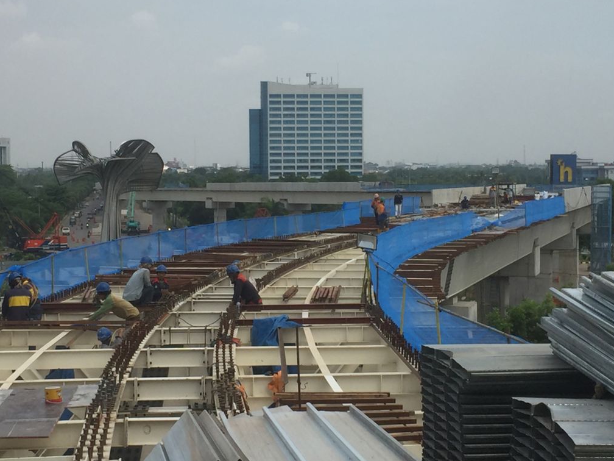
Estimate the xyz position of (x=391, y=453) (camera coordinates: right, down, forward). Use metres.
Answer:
(0.64, 1.69, 6.80)

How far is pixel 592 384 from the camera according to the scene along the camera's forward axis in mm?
6516

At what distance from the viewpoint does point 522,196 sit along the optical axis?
76.3 m

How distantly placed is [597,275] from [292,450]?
2.48 meters

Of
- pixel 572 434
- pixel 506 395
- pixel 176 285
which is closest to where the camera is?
pixel 572 434

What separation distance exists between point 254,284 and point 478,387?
1402 centimetres

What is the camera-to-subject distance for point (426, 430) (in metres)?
7.27

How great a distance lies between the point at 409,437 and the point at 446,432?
2461 millimetres

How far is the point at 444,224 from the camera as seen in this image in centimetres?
3463

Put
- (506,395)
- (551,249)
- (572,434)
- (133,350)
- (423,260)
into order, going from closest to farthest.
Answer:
(572,434)
(506,395)
(133,350)
(423,260)
(551,249)

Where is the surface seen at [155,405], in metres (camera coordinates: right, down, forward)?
(-1.94, 2.22, 11.38)

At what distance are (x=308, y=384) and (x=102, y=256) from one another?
12.2m

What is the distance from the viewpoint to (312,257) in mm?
27312

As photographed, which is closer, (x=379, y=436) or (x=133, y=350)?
(x=379, y=436)

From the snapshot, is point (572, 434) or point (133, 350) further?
point (133, 350)

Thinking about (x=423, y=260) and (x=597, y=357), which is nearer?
(x=597, y=357)

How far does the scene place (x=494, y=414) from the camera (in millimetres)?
6414

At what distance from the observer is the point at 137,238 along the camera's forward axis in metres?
25.1

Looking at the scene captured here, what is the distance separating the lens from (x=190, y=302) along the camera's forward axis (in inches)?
716

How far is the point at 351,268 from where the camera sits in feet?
81.8

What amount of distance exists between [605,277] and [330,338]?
9.13m

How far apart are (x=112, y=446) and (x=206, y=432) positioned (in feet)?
10.5

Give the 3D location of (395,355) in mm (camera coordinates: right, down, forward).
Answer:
(1319, 1869, 13481)
